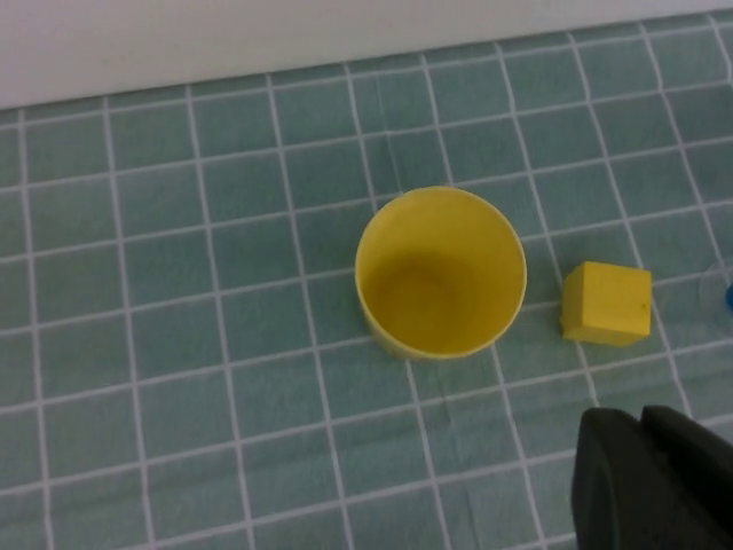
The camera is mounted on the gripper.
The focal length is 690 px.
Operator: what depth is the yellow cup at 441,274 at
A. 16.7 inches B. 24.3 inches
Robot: A
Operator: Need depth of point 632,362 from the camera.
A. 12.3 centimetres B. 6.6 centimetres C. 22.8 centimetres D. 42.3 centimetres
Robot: D
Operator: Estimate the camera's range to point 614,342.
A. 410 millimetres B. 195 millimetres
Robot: A
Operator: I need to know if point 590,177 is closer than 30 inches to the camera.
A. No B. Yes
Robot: B
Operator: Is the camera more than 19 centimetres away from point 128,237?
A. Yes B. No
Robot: A
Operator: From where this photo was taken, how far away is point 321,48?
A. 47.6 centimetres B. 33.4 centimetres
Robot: A
